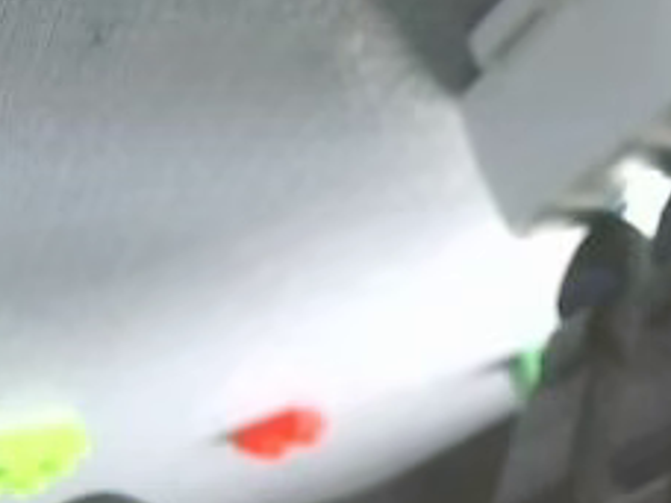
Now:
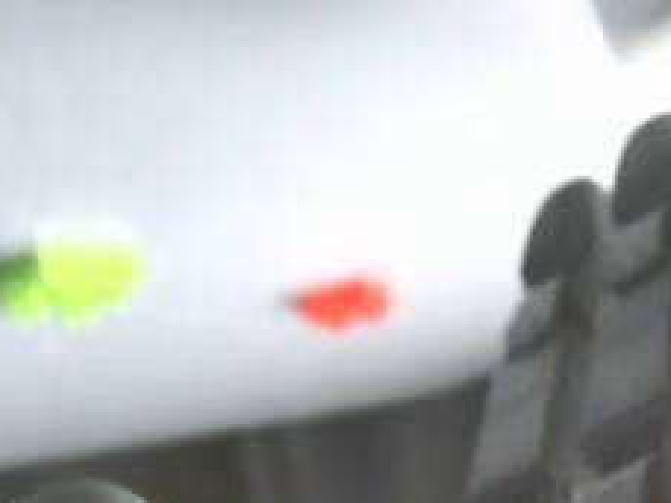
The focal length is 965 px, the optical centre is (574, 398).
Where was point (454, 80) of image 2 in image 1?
[372, 244]
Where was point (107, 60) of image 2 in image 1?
[56, 280]
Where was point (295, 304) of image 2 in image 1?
[232, 440]
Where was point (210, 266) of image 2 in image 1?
[150, 421]
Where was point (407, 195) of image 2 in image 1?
[335, 336]
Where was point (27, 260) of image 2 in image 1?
out of view
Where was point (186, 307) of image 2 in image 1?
[127, 458]
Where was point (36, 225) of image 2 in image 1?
out of view
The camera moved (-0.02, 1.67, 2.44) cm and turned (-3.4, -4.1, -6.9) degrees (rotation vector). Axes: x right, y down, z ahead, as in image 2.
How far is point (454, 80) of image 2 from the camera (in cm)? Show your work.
Same point in image 1: (372, 244)
Lens distortion: small
With the camera's turn undone = (372, 244) rotated by (3.4, 4.1, 6.9) degrees = (464, 168)
Parallax in y = 168 − 80 = 88 px
Pixels from centre = 168 − 398 = -230 px
Depth = (focal length × move down − pixels from centre × move ahead) ÷ parallax = (965 × 1.67 − (-230) × 2.44) ÷ 88 = (1611.55 − (-561.2)) ÷ 88 = 2172.75 ÷ 88 = 24.7 cm
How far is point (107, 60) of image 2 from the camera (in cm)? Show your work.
Same point in image 1: (56, 280)
Lens distortion: small
With the camera's turn undone = (56, 280) rotated by (3.4, 4.1, 6.9) degrees = (157, 170)
Parallax in y = 170 − 60 = 110 px
Pixels from centre = 170 − 398 = -228 px
Depth = (focal length × move down − pixels from centre × move ahead) ÷ parallax = (965 × 1.67 − (-228) × 2.44) ÷ 110 = (1611.55 − (-556.32)) ÷ 110 = 2167.87 ÷ 110 = 19.7 cm
